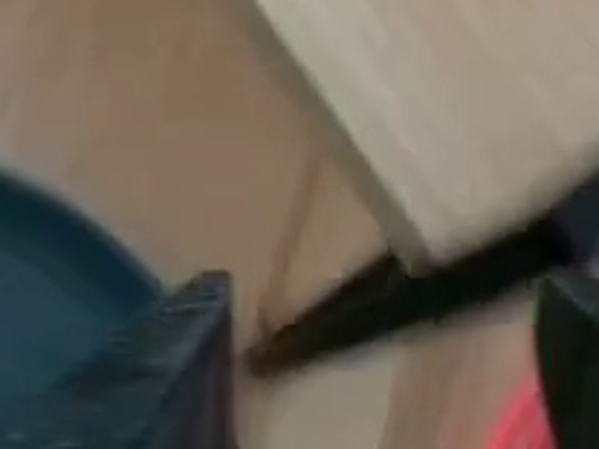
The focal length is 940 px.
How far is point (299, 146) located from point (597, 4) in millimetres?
146

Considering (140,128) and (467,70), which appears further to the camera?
(140,128)

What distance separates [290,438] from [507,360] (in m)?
0.07

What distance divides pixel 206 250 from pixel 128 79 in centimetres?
5.8

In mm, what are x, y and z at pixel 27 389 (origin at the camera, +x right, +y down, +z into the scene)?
(-73, 44, 254)

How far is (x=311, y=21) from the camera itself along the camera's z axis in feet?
0.48

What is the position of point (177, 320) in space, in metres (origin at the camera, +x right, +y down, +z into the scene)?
(-0.012, 0.009, 0.092)

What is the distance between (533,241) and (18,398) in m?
0.17

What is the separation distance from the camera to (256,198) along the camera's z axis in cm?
29.0

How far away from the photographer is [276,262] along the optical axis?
28.8 cm

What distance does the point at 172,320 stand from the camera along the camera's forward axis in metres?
0.09

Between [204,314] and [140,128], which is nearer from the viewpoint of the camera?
[204,314]

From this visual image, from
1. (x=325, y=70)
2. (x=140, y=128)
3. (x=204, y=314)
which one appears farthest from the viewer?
(x=140, y=128)

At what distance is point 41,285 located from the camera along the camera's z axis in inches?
10.28

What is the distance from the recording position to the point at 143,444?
0.07 metres

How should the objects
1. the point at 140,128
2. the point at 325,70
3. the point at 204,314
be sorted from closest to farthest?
the point at 204,314
the point at 325,70
the point at 140,128

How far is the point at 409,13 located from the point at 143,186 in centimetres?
14.8

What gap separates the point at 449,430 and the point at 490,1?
0.17 meters

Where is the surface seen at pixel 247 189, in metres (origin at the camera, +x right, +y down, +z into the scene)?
(-0.016, -0.011, 0.289)

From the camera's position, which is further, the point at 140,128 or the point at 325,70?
the point at 140,128

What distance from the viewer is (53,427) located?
0.228 feet

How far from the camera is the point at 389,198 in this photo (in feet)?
0.47

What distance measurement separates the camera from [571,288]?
0.10 meters
